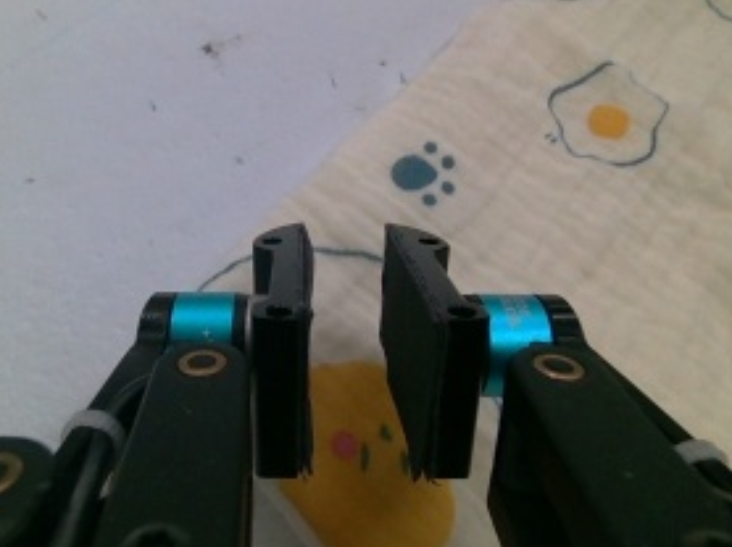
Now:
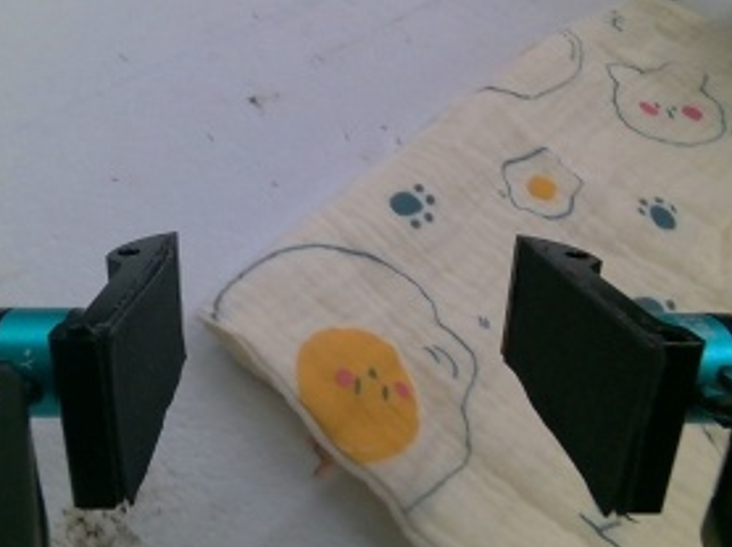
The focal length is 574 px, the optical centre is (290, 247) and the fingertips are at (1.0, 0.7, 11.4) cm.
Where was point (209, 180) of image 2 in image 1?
[152, 166]
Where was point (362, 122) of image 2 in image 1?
[353, 59]
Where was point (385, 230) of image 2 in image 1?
[387, 214]
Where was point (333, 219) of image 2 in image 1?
[312, 208]
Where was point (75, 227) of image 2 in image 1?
out of view
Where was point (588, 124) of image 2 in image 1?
[665, 22]
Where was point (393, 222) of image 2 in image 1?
[397, 201]
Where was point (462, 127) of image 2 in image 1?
[487, 51]
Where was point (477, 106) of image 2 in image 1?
[507, 18]
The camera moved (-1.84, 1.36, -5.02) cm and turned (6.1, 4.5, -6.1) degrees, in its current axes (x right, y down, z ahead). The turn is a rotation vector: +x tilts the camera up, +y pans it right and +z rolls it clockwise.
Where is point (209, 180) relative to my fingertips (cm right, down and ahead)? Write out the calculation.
Match in image 1: (152, 166)
Lens distortion: small
Without the rotation = (152, 166) rotated by (-6.1, -4.5, 6.1) degrees = (111, 210)
Parallax in x = 111 - 209 = -98 px
Pixels from centre = 111 - 290 = -179 px
Depth = (focal length * move right - pixels from centre * move ahead) / parallax = (574 * (-1.84) - (-179) * (-5.02)) / (-98) = (-1056.16 - 898.58) / (-98) = -1954.74 / (-98) = 19.9 cm
Right of the camera = (x - centre x) * depth / focal length = (209 - 290) * 19.9 / 574 = -2.8 cm
Down from the camera = (y - centre y) * depth / focal length = (180 - 247) * 19.9 / 574 = -2.3 cm
Offset = (right, down, depth) - fingertips = (-2.8, -2.3, 19.9) - (1.0, 0.7, 11.4) = (-3.8, -3.0, 8.5) cm
If I closed now, would that point be between the fingertips? no
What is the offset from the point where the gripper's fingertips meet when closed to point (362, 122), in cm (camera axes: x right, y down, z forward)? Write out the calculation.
Match in image 1: (353, 59)
Lens distortion: small
Without the rotation = (353, 59) rotated by (-6.1, -4.5, 6.1) degrees = (322, 131)
Parallax in x = 322 - 362 = -40 px
Pixels from centre = 322 - 290 = 32 px
Depth = (focal length * move right - pixels from centre * move ahead) / parallax = (574 * (-1.84) - 32 * (-5.02)) / (-40) = (-1056.16 - (-160.64)) / (-40) = -895.52 / (-40) = 22.4 cm
Right of the camera = (x - centre x) * depth / focal length = (362 - 290) * 22.4 / 574 = 2.8 cm
Down from the camera = (y - centre y) * depth / focal length = (122 - 247) * 22.4 / 574 = -4.9 cm
Offset = (right, down, depth) - fingertips = (2.8, -4.9, 22.4) - (1.0, 0.7, 11.4) = (1.8, -5.6, 11.0) cm
If I closed now, would that point be between the fingertips? no
